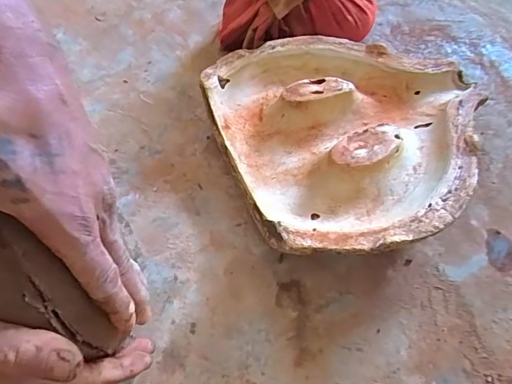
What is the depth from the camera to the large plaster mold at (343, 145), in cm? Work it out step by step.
Edge pixels: (204, 97), (486, 97)
Actual size across the view ≈ 29.0 cm
Size in pixels = 486 − 204 = 282 px
Focal length ≈ 400 px
Depth = focal length × actual size ÷ size in pixels = 400 × 29.0 ÷ 282 = 41.1 cm
